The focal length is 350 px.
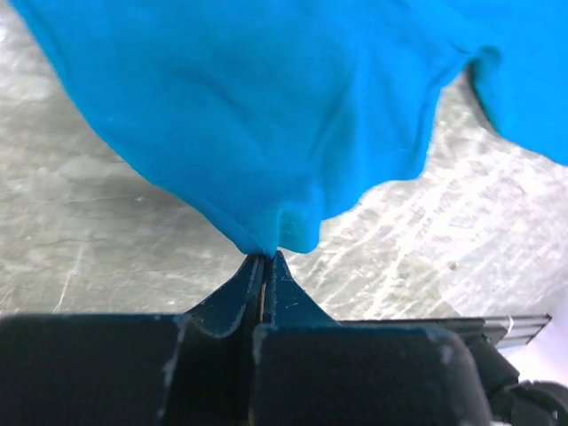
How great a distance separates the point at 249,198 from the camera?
17.1 centimetres

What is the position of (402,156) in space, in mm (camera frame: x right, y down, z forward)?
(71, -35, 206)

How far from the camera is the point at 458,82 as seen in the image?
0.661 ft

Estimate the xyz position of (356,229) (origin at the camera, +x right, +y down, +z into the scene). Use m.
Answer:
(0.050, 0.010, 0.238)

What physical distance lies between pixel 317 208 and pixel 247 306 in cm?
11.7

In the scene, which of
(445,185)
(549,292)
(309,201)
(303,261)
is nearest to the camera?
(309,201)

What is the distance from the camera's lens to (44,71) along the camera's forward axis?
0.116 meters

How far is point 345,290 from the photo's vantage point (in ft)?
0.906

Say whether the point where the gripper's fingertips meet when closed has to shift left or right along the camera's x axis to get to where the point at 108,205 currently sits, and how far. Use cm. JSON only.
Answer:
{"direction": "left", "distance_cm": 7.1}

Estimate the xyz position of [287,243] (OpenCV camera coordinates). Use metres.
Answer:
(0.003, 0.016, 0.202)

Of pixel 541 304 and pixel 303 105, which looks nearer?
pixel 303 105

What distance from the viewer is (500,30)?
0.186 m

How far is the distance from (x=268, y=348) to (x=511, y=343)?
0.739m

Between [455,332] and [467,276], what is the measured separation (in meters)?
0.103

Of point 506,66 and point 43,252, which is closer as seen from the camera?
point 43,252

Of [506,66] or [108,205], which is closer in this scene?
[108,205]

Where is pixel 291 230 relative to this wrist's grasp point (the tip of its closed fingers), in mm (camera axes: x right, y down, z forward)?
(11, -9, 45)

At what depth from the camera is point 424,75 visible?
18.2 cm

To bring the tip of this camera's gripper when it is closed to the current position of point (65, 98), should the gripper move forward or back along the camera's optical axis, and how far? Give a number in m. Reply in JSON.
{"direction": "back", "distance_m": 0.026}

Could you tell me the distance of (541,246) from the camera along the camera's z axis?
410 mm

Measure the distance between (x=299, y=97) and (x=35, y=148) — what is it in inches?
4.34

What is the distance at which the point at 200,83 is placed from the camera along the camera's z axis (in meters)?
0.141

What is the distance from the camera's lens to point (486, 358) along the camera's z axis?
1.426ft

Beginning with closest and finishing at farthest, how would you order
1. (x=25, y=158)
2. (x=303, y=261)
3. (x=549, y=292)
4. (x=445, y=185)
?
(x=25, y=158) → (x=303, y=261) → (x=445, y=185) → (x=549, y=292)

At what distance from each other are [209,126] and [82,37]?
0.054m

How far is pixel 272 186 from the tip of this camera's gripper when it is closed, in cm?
4.2

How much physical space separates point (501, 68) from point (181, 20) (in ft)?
0.569
